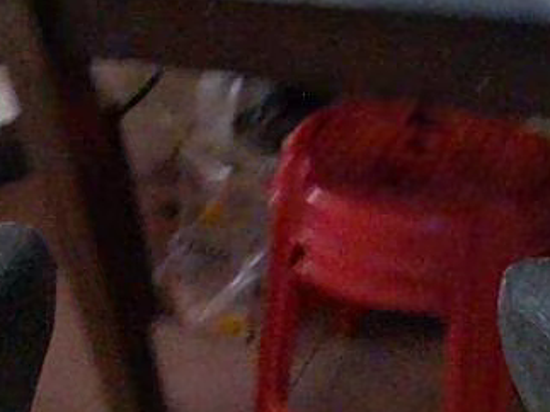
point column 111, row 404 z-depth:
95.8 cm
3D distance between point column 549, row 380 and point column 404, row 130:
71.5 cm
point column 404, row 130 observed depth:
78.5 cm
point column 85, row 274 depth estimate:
80.6 cm
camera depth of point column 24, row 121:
70.1 cm
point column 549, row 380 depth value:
8.7 cm
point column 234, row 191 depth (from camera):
97.2 cm
